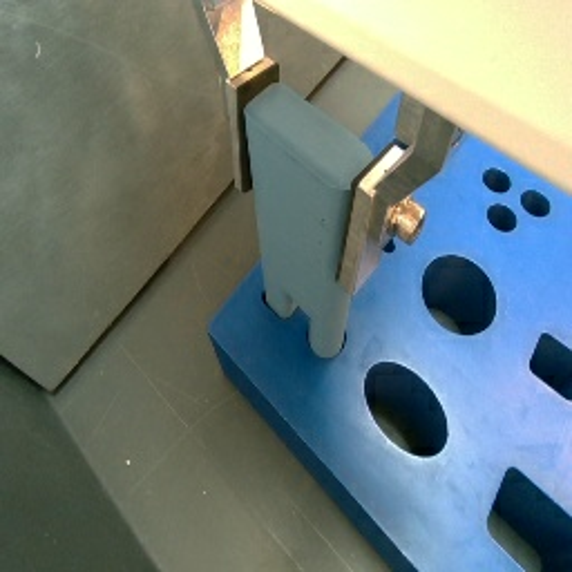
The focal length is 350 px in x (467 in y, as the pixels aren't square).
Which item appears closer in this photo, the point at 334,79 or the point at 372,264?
the point at 372,264

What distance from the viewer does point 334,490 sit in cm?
19.4

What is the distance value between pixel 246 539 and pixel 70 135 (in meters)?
0.241

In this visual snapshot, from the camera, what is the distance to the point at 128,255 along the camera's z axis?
27.6 cm

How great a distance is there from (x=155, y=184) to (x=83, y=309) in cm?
9.1

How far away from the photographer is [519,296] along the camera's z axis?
0.208m

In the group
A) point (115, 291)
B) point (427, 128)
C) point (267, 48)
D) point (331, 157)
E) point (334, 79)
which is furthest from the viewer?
point (334, 79)

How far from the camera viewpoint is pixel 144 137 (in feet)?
0.915

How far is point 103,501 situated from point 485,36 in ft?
0.832

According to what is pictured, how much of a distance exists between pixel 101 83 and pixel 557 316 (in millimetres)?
328

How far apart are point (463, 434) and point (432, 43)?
0.159m

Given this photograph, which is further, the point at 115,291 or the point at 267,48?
the point at 267,48

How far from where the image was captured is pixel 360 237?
118 millimetres

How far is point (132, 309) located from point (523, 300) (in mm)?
277

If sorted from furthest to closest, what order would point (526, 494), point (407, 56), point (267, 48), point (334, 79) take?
point (334, 79) → point (267, 48) → point (526, 494) → point (407, 56)

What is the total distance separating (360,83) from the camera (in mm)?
384

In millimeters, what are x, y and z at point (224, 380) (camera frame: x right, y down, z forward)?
(-40, 50, 254)

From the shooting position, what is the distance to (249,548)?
0.209 m

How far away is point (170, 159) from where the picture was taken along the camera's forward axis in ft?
0.955

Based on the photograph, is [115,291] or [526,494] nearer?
[526,494]

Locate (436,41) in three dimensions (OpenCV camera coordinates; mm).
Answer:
(30, -35, 65)

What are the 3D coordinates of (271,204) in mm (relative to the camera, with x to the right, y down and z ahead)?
(-3, -26, 147)

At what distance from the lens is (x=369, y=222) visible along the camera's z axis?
0.113 metres
